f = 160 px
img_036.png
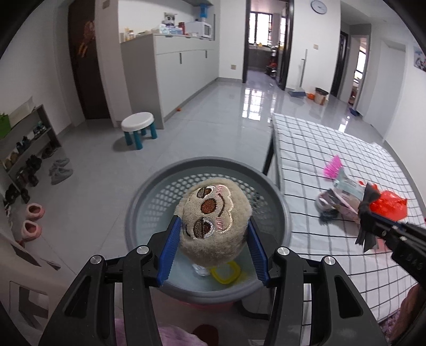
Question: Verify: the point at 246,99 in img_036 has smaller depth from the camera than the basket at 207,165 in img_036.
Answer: Nope

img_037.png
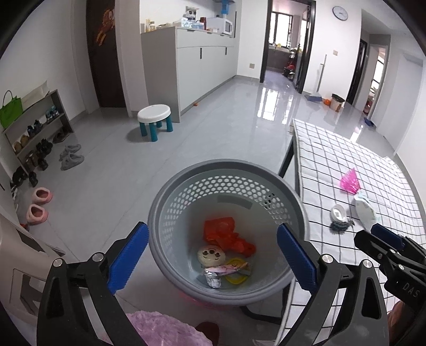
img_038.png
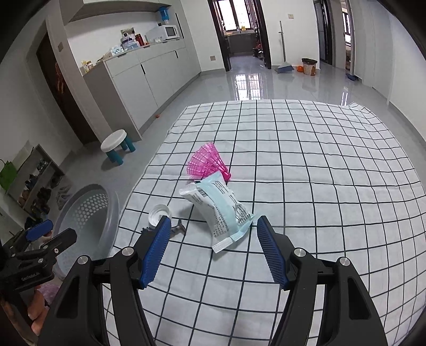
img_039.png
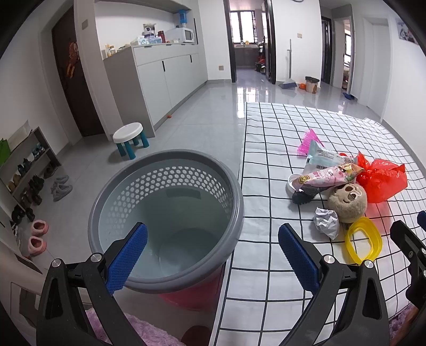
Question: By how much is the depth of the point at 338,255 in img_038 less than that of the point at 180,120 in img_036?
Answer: 4.3 ft

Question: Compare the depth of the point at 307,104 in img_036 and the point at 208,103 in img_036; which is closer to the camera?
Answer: The point at 208,103 in img_036

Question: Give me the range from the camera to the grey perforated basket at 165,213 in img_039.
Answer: Roughly 1.3 ft

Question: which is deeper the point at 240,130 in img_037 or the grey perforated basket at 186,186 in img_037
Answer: The point at 240,130 in img_037

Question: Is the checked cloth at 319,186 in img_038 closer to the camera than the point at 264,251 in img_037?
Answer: Yep

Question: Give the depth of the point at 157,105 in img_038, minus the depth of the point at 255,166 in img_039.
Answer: 4.2 ft

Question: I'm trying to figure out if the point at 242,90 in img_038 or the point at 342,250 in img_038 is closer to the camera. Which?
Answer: The point at 342,250 in img_038

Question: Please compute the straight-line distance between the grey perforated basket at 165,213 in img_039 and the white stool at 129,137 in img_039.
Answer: Roughly 2.9 ft

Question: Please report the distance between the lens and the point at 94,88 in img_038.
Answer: Roughly 3.1 ft

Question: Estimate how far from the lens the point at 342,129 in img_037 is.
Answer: Roughly 5.4 ft

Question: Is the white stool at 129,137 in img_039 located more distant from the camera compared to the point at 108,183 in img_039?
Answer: Yep

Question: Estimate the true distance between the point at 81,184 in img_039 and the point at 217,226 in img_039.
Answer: Roughly 4.2 ft

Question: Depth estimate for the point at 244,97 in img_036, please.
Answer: Roughly 6.7 ft

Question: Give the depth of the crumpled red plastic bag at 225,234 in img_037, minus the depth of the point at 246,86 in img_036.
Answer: -6.9 ft

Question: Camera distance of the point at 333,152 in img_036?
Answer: Roughly 1.3 ft

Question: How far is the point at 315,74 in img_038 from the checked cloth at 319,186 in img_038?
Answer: Roughly 9.5 ft

